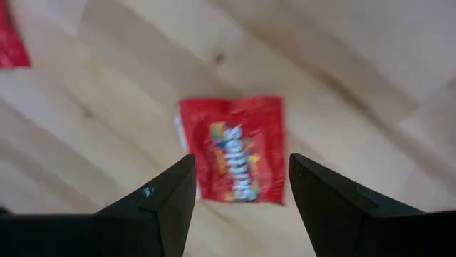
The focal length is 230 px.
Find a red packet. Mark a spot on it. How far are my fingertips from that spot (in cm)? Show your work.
Where the fingertips would meet: at (249, 166), depth ≈ 10.9 cm
Red packet: at (231, 128), depth ≈ 15.7 cm
Ahead = object depth - fingertip depth = 15.7 - 10.9 = 4.8 cm
Right of the fingertips ≈ -0.7 cm
Down from the fingertips ≈ -1.7 cm
Total distance = √(ahead² + right² + down²) = √(4.8² + (-0.7)² + (-1.7)²) = 5.1 cm
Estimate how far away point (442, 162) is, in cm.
13.7
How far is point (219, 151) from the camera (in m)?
0.17
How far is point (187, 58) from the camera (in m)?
0.15
